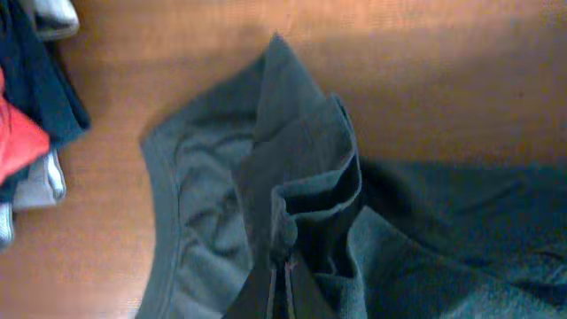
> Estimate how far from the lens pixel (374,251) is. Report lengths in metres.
0.215 metres
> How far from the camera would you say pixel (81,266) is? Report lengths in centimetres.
27.4 centimetres
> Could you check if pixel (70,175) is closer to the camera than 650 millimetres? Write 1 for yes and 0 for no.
1
